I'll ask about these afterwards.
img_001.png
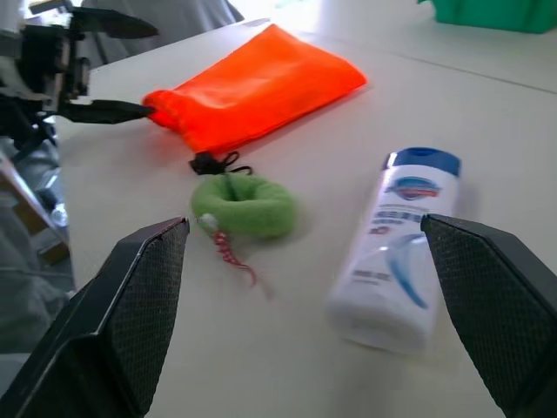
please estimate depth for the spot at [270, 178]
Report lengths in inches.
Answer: 10.5
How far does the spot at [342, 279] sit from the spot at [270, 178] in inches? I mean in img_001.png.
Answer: 5.0
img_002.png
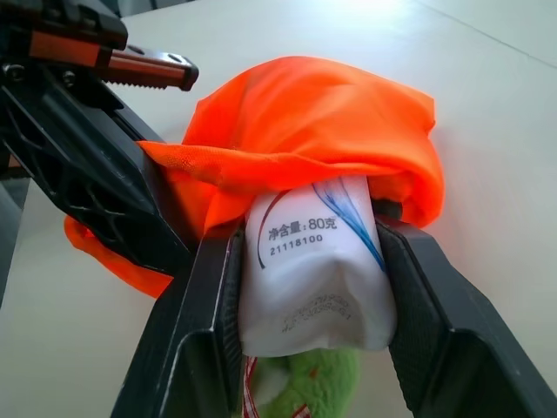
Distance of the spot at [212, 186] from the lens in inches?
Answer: 3.5
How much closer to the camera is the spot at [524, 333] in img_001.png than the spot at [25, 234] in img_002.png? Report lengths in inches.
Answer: 6.1
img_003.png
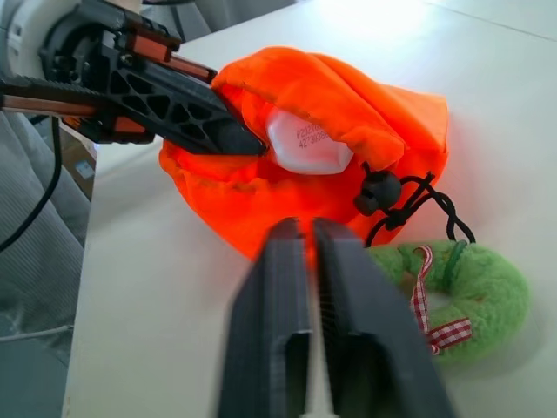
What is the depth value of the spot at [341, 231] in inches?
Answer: 3.3
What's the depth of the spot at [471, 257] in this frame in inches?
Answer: 5.5
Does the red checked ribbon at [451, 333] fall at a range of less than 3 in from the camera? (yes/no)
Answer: No.
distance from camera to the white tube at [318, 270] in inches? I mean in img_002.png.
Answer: 2.8
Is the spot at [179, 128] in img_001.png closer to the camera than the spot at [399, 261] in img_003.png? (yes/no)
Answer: No.
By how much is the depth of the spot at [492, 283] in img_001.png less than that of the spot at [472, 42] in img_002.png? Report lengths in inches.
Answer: 9.0
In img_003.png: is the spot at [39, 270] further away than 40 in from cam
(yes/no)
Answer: No.
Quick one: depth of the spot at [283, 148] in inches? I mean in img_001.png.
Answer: 11.7
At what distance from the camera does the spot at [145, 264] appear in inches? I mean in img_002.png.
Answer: 3.5
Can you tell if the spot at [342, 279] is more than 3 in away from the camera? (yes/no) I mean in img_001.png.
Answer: Yes.
